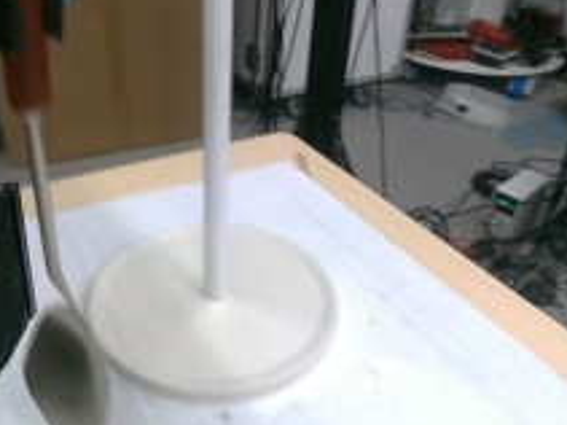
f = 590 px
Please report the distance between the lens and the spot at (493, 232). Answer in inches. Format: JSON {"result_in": 68.5}
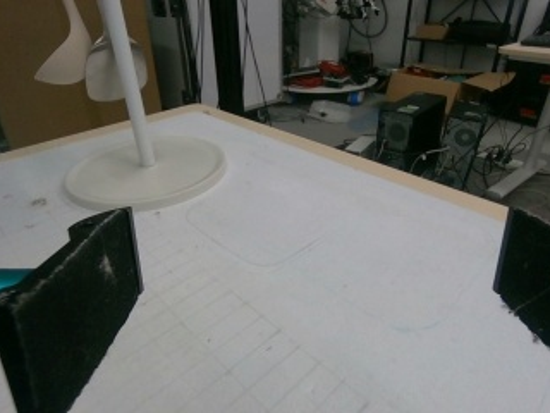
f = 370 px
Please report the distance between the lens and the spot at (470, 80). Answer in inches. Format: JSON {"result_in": 91.9}
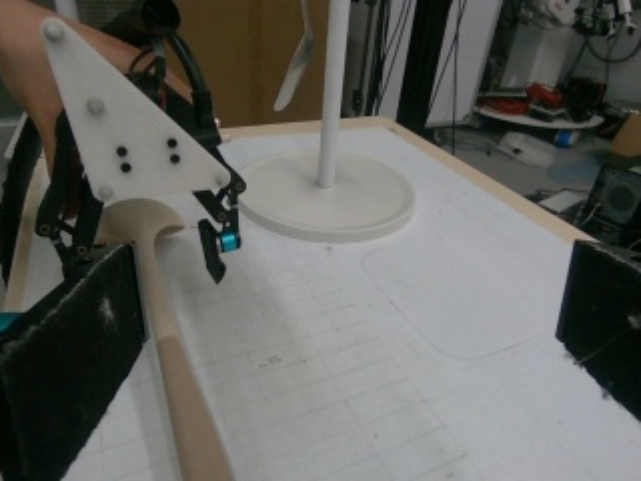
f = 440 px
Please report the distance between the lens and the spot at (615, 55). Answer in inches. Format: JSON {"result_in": 113.3}
